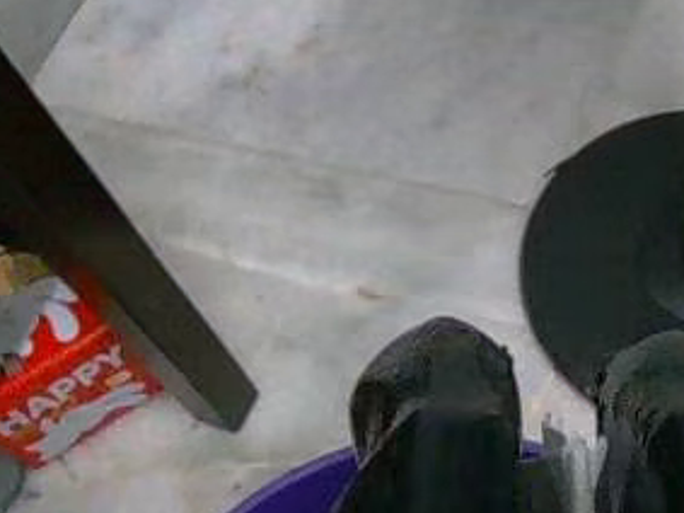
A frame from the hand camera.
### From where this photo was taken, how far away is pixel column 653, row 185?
765 millimetres

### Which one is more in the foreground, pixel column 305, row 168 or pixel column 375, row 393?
Pixel column 375, row 393

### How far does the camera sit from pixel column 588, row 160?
790 millimetres

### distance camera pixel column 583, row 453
88 millimetres

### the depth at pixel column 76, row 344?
685 millimetres

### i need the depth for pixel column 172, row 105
920 millimetres

